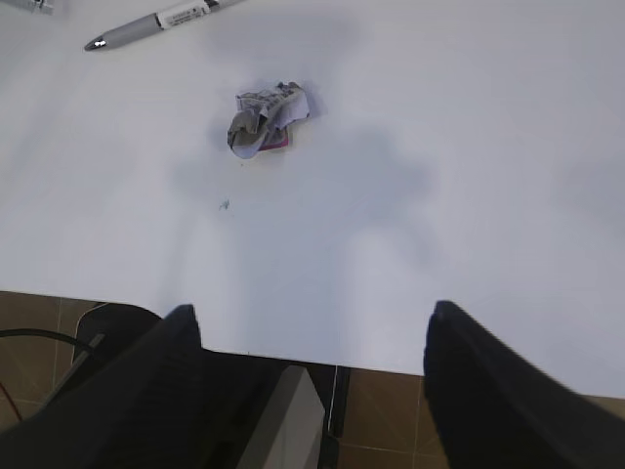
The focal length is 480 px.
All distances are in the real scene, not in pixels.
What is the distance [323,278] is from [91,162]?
0.586 ft

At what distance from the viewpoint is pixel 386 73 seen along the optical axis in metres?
0.313

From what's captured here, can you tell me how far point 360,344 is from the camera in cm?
31.0

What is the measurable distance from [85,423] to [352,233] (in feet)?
0.821

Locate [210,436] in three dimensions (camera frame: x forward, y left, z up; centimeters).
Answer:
(65.0, 14.0, -29.6)

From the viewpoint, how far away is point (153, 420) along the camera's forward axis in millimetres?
88

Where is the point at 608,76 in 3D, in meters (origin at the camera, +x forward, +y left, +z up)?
(0.299, -0.182, 0.086)

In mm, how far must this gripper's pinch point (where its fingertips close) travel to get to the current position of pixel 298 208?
198

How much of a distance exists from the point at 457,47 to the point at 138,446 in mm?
297

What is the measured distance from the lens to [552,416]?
7.1 centimetres

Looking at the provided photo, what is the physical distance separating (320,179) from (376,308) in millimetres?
92

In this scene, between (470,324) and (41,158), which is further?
(41,158)

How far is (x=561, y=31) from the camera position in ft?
0.993

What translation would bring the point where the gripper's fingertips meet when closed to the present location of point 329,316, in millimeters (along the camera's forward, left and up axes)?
(192, -11, -40)

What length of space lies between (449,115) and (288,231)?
128mm

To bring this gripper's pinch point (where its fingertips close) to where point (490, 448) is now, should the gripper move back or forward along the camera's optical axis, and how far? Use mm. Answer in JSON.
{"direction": "back", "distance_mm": 38}

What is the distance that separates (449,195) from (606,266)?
103 mm

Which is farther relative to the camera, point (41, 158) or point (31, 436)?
point (41, 158)

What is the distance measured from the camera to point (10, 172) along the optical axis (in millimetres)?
338

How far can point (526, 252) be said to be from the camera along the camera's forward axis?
301 millimetres

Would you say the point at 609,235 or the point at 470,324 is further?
the point at 609,235

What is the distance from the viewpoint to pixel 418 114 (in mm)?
310

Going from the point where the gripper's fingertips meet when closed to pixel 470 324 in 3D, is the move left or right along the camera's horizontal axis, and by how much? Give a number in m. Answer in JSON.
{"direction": "right", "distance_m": 0.034}

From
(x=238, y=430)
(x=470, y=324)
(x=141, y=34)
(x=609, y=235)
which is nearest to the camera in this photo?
(x=470, y=324)

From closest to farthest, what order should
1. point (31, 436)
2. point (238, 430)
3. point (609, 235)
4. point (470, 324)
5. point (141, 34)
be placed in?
1. point (31, 436)
2. point (470, 324)
3. point (609, 235)
4. point (141, 34)
5. point (238, 430)

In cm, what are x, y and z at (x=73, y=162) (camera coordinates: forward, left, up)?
(33.3, 16.6, 3.7)

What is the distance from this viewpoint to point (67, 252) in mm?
333
